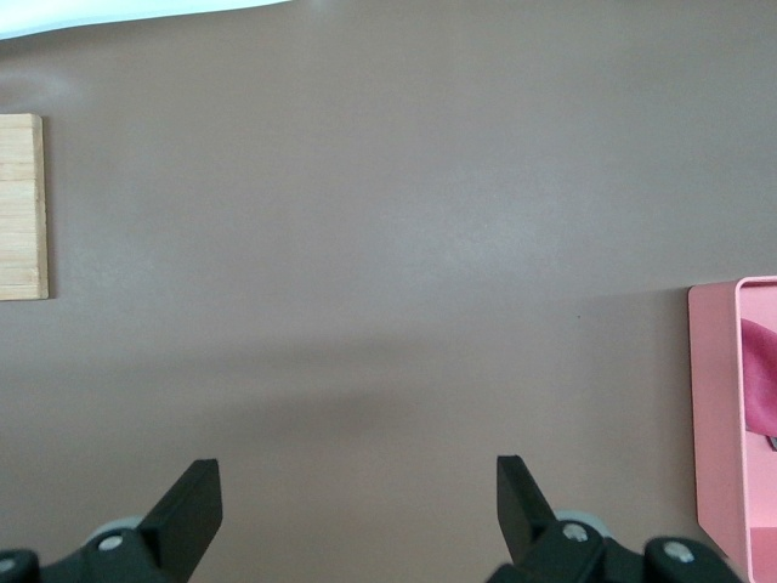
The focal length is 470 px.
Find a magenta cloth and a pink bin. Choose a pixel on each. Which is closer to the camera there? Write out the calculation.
Magenta cloth: pixel (759, 340), depth ≈ 54.5 cm
Pink bin: pixel (735, 458), depth ≈ 48.7 cm
Compare the depths: 48.7 < 54.5
Closer to the camera: pink bin
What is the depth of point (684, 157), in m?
0.566
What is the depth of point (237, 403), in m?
0.604
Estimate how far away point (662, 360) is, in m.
0.574
